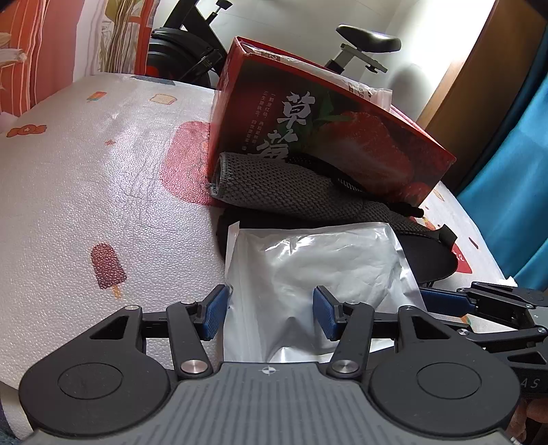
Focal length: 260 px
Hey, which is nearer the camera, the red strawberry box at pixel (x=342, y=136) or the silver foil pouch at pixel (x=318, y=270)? silver foil pouch
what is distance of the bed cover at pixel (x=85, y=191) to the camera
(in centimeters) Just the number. 17.5
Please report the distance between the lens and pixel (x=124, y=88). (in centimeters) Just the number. 33.7
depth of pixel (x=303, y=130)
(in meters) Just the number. 0.227
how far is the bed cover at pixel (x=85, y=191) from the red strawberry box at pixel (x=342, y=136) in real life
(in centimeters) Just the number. 24.5
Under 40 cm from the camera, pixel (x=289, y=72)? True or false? true
